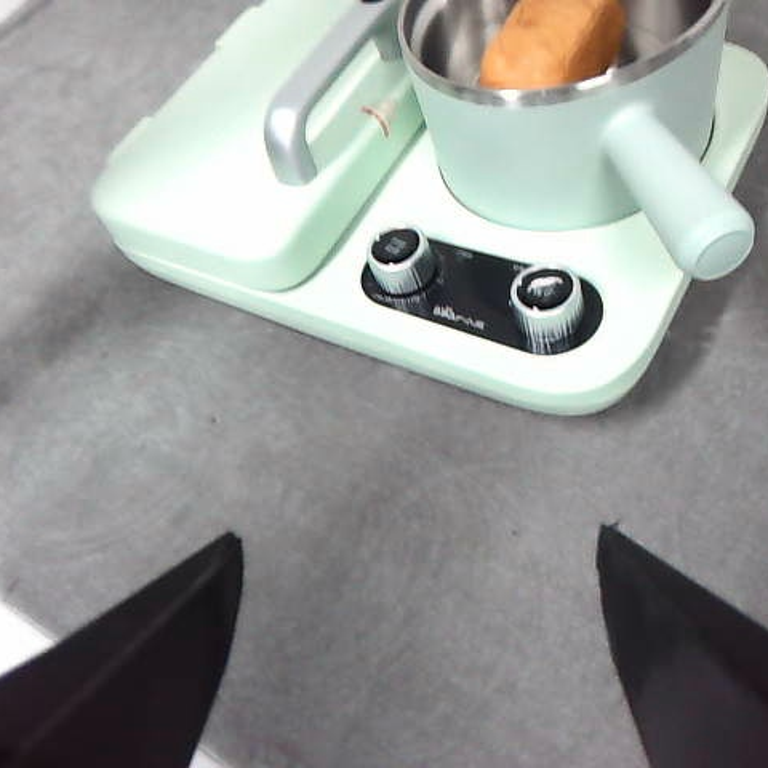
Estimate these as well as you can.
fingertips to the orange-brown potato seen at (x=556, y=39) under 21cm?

Nope

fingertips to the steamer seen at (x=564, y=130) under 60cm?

Yep

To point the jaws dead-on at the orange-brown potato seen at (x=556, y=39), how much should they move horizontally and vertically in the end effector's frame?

Right by 6.4cm, then up by 9.9cm

